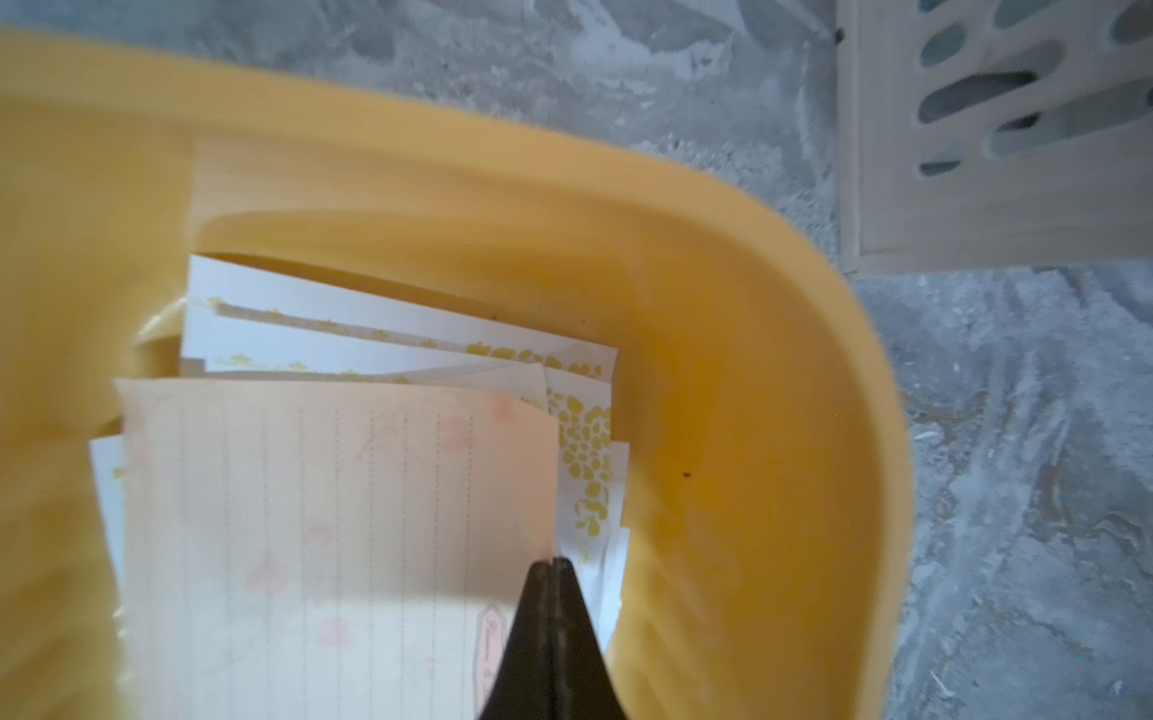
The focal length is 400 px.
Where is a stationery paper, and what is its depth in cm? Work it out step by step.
Location: (342, 531)
Edge pixels: (127, 548), (554, 551)
Apparent size = √((554 − 127)² + (551 − 548)²) = 427 px
Real size ≈ 9.6 cm
Depth = focal length × real size ÷ apparent size = 400 × 9.6 ÷ 427 = 9.0 cm
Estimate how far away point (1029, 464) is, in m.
0.151
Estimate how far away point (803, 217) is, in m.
0.124
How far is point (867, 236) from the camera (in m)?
0.119
